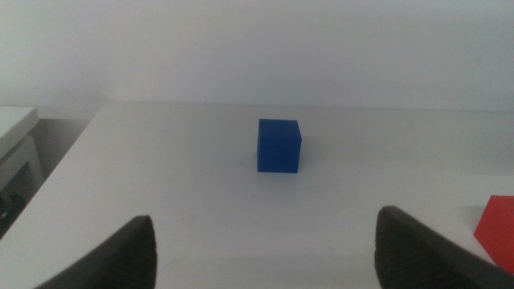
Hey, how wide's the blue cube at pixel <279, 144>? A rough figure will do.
To grasp the blue cube at pixel <279, 144>, the gripper must open about 0.05 m.
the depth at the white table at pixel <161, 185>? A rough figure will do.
The white table at pixel <161, 185> appears at a camera distance of 0.43 m.
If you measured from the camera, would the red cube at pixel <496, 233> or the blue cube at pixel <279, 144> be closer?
Of the red cube at pixel <496, 233> and the blue cube at pixel <279, 144>, the one in front from the camera's view is the red cube.
